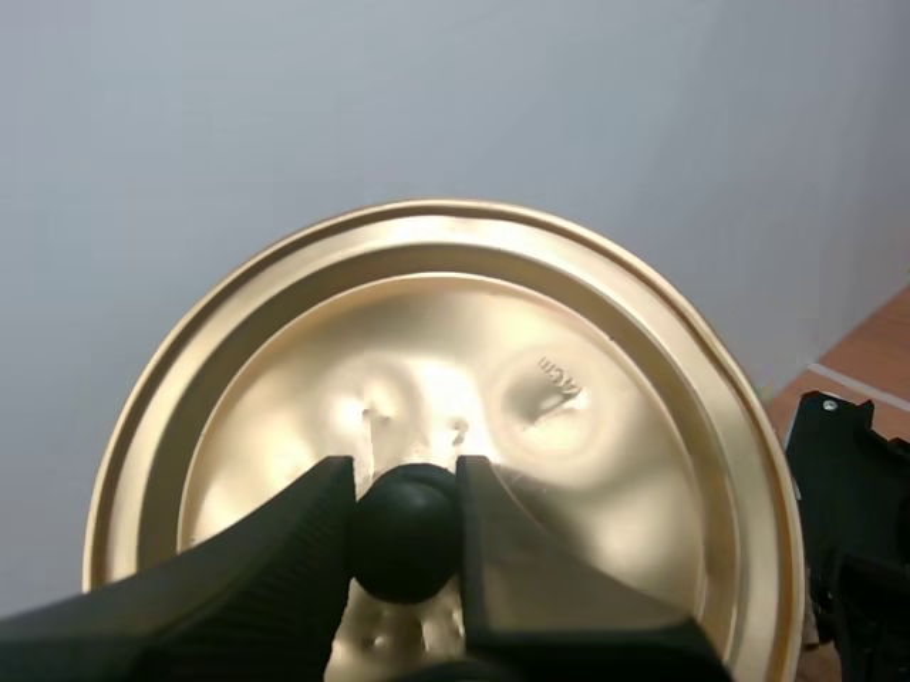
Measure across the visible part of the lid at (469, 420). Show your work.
True span ≈ 15.4 cm
Endpoints: (142, 375), (785, 465)
Apparent span = sqrt((785 - 142)^2 + (465 - 375)^2) = 649 px
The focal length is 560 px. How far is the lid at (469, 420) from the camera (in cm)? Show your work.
Distance from the camera = focal length * true span / apparent span = 560 * 15.4 / 649 = 13.3 cm
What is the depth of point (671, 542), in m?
0.128
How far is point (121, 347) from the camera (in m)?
0.335
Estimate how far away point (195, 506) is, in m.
0.140
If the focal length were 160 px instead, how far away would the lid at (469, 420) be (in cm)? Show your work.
Distance from the camera = focal length * true span / apparent span = 160 * 15.4 / 649 = 3.8 cm
